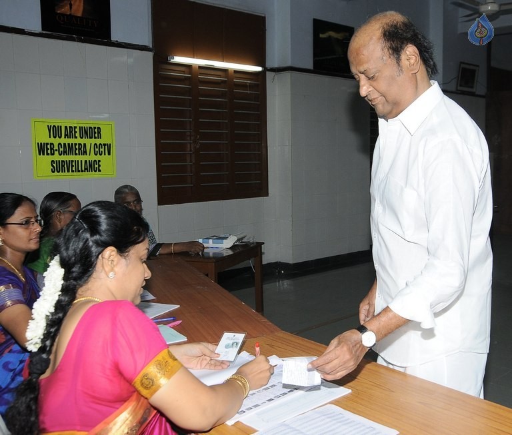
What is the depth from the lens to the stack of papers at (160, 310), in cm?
241.2
